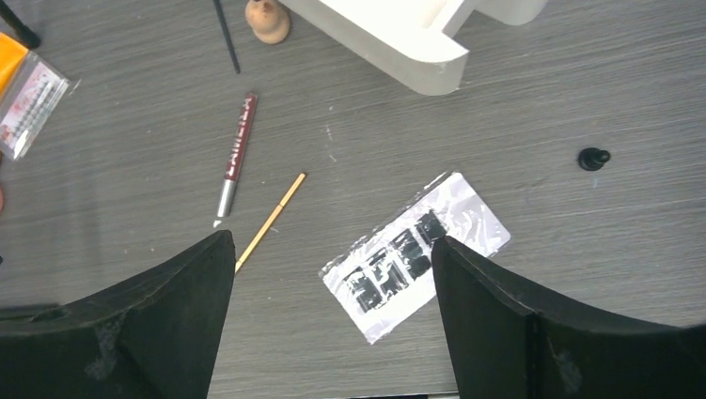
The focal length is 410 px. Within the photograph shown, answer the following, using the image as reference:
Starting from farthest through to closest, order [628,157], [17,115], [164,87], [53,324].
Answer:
[17,115] > [164,87] > [628,157] > [53,324]

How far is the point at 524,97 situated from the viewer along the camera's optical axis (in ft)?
1.246

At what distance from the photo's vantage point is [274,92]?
16.51 inches

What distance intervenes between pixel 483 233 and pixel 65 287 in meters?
0.468

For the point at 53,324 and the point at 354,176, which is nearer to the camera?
the point at 53,324

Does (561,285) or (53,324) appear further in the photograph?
(561,285)

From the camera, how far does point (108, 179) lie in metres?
0.451

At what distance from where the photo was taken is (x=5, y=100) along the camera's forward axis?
0.472 m

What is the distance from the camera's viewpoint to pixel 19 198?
0.470 m

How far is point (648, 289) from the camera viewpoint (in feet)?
1.187

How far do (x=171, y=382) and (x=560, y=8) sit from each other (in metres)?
0.426

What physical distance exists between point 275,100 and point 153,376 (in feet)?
1.199

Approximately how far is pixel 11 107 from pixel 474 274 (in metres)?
0.590

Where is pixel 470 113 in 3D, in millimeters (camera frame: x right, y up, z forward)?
(111, 82, 388)

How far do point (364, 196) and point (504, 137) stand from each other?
0.143 metres

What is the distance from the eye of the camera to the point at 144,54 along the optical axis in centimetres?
44.5

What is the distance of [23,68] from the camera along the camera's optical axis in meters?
0.468

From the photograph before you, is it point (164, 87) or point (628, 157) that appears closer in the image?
point (628, 157)

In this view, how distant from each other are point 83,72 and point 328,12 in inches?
15.68

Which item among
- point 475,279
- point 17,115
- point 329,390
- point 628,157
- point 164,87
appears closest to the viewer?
point 475,279

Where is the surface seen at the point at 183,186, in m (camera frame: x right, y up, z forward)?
(-0.184, 0.014, 0.435)

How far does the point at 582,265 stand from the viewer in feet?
1.216

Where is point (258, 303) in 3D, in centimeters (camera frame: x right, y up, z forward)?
(-9.9, -10.8, 42.0)
